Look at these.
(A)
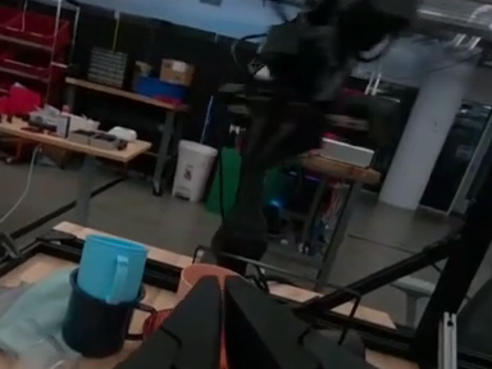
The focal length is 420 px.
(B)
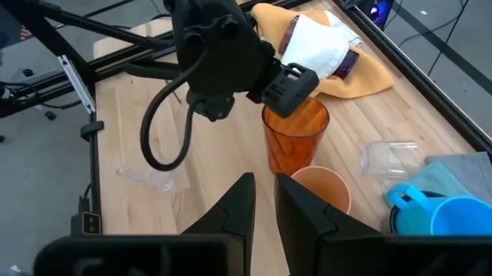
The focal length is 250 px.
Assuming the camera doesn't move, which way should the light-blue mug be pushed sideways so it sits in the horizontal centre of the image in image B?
left

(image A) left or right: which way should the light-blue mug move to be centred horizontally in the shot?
right

